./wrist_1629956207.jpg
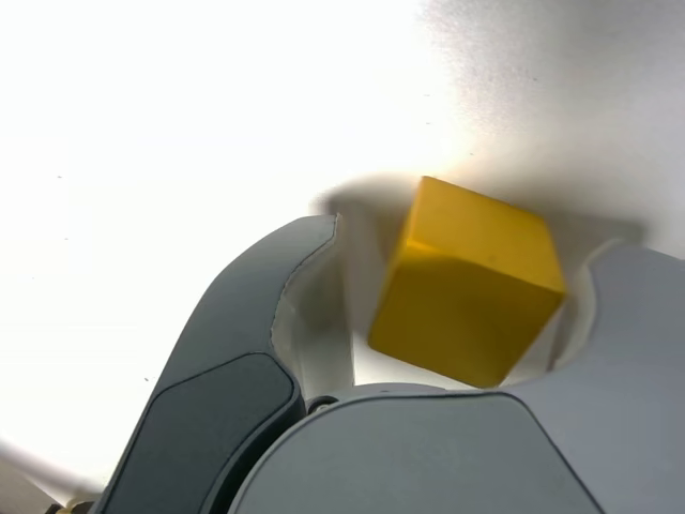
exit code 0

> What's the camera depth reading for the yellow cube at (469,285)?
10.2 centimeters
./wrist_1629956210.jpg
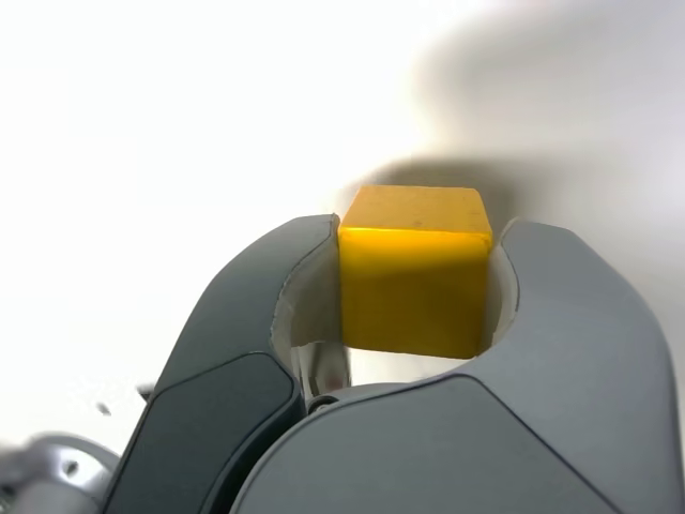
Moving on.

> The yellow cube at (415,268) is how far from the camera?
10.6 centimeters
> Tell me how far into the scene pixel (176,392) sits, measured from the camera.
7.0 centimeters
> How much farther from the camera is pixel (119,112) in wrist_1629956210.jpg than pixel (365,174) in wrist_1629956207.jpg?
5.8 centimeters
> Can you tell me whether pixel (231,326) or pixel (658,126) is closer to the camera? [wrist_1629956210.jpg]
Pixel (231,326)
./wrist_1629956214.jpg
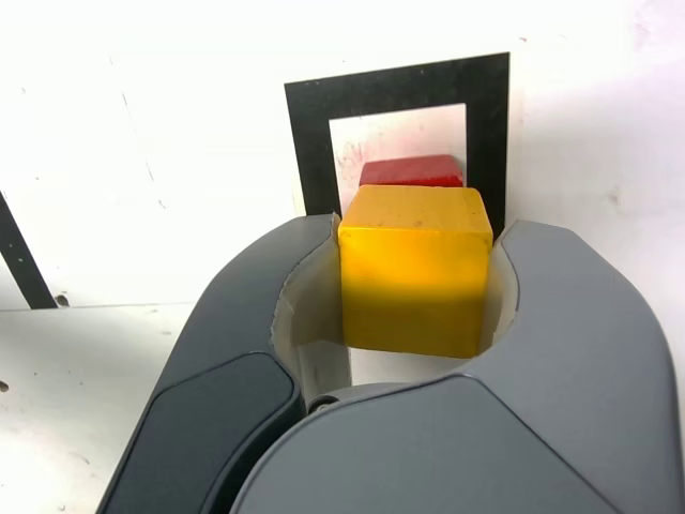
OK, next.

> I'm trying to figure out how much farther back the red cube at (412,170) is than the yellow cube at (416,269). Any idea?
6.9 centimeters
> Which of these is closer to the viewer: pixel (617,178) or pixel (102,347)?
Pixel (617,178)
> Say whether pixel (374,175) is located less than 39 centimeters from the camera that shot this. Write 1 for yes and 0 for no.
1
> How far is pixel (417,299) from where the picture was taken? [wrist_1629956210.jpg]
10.9 centimeters
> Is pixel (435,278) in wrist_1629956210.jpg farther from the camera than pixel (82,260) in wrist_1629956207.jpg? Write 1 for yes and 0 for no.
0
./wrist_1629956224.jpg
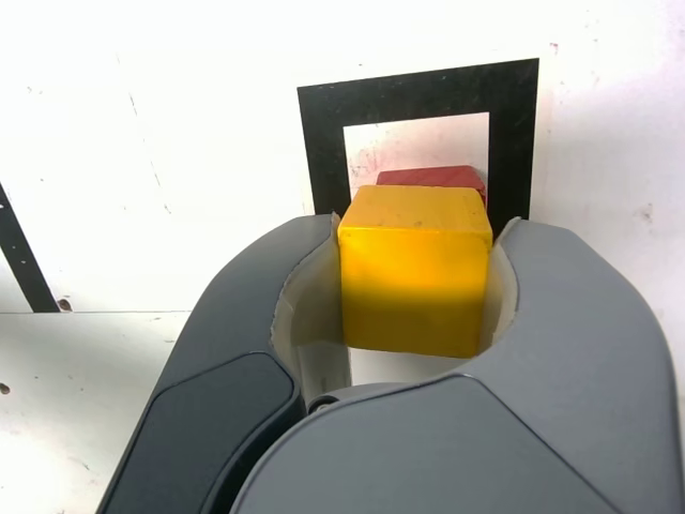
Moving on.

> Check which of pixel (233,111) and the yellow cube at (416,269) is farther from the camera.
Pixel (233,111)
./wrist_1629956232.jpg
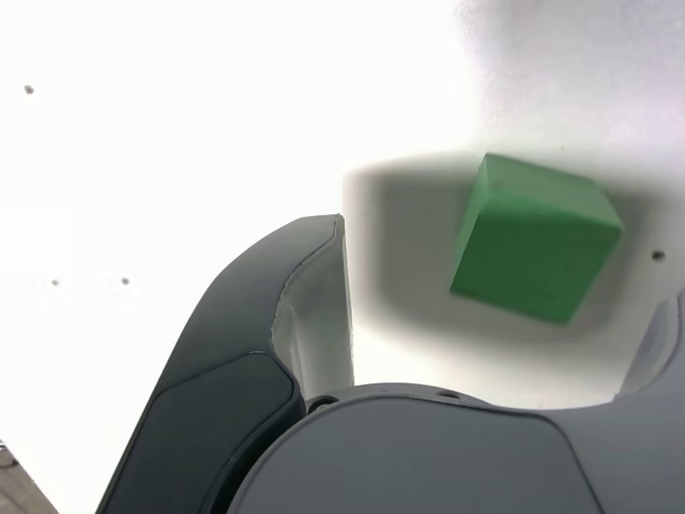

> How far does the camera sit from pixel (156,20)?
16.7 centimeters
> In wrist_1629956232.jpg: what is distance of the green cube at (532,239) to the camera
13.1 centimeters
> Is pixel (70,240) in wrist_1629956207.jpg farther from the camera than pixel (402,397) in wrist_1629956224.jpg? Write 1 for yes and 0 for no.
1
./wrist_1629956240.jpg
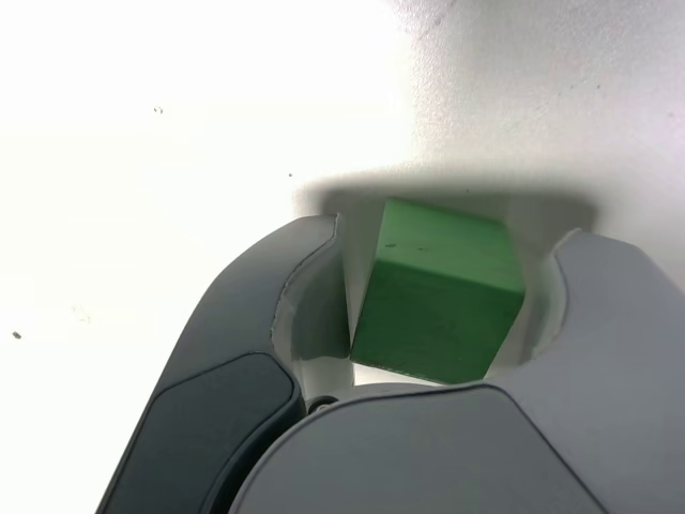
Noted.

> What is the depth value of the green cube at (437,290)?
10.7 centimeters
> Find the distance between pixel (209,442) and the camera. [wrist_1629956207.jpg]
6.2 centimeters
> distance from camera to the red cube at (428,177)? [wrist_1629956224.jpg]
17.6 centimeters
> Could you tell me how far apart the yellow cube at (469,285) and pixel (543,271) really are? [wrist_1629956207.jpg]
1.9 centimeters
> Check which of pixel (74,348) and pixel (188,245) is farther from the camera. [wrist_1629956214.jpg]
Pixel (74,348)
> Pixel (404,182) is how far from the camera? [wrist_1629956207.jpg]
13.5 centimeters
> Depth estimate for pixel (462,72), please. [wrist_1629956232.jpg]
14.6 centimeters
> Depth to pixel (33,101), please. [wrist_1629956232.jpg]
20.4 centimeters
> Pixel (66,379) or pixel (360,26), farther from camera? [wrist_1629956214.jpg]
Pixel (66,379)
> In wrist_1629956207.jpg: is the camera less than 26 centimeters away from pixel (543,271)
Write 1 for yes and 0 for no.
1
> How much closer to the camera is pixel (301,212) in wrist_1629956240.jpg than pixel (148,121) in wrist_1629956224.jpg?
4.7 centimeters
